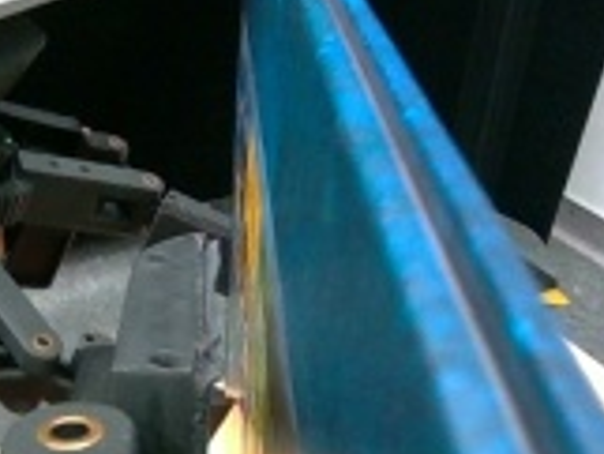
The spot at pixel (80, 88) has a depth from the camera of 1393 millimetres.
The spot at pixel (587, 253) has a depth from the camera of 1862 millimetres.
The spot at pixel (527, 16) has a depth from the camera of 1473 millimetres.
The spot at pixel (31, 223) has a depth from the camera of 244 millimetres.
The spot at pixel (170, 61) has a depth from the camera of 1472 millimetres.
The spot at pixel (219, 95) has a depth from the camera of 1581 millimetres.
